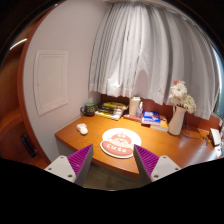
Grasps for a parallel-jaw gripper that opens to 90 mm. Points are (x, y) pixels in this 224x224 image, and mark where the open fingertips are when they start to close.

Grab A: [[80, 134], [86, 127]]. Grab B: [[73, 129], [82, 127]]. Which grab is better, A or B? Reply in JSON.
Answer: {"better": "A", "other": "finger_hits_object"}

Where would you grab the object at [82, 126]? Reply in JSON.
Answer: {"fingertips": [[76, 131], [88, 129]]}

